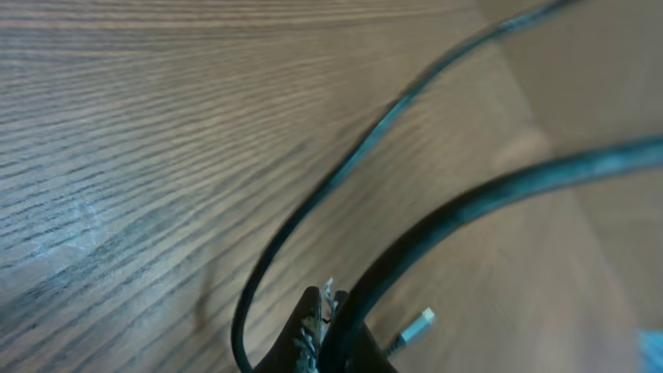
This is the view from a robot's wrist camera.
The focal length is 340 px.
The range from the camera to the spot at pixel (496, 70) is 0.522 metres.
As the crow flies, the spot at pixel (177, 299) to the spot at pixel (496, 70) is 0.545 metres.
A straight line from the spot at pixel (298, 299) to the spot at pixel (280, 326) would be 0.018 metres long.
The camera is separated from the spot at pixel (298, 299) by 0.195 metres.
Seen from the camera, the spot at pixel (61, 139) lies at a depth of 0.147 metres.
